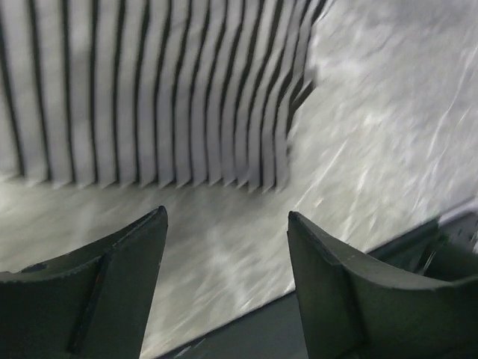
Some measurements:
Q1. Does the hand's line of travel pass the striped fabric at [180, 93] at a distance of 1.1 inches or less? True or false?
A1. False

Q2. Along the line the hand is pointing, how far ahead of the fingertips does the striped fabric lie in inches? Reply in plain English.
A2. The striped fabric: 2.2 inches.

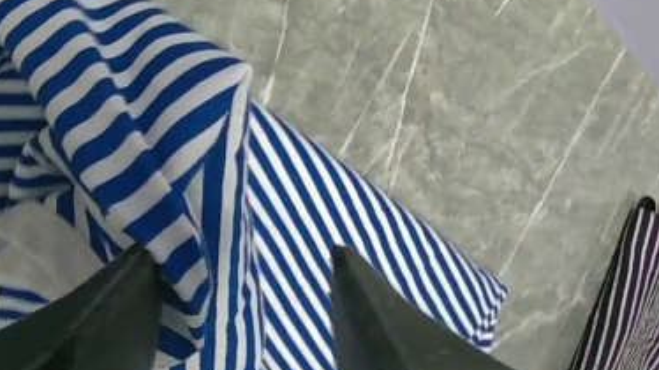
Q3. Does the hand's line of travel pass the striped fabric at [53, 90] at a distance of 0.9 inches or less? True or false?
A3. False

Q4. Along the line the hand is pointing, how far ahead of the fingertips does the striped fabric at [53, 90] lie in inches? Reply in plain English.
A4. The striped fabric at [53, 90]: 1.2 inches.

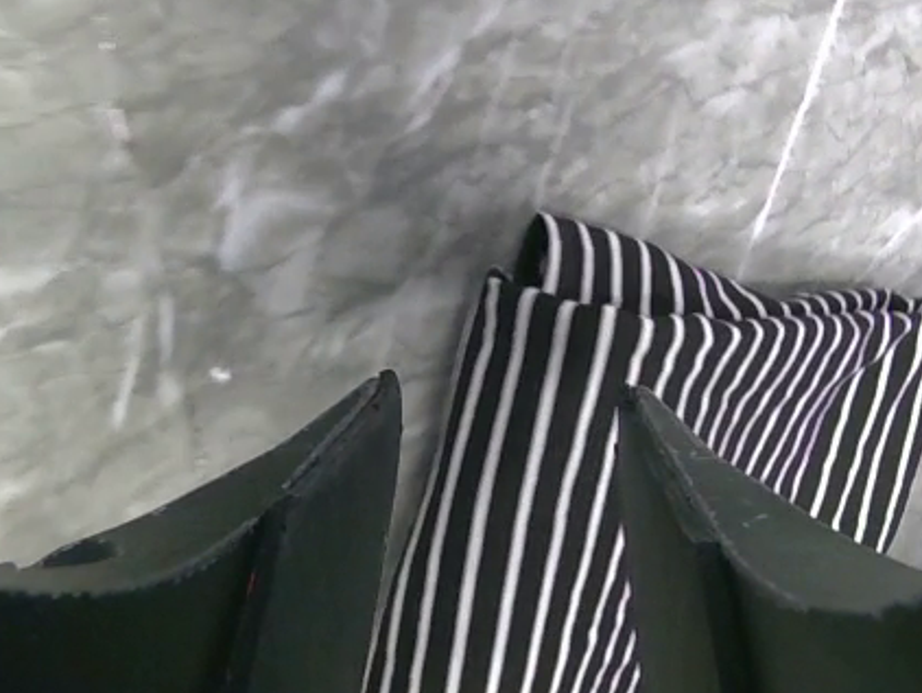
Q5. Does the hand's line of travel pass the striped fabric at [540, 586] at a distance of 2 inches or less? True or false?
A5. False

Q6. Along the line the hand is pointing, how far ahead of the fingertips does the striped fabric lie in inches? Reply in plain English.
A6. The striped fabric: 0.3 inches.

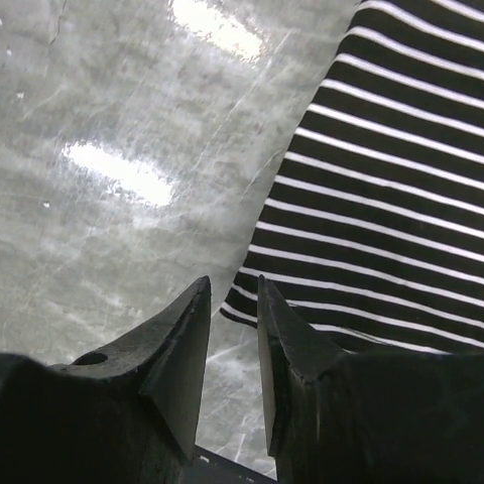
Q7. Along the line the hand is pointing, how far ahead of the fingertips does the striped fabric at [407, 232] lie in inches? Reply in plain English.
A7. The striped fabric: 1.1 inches.

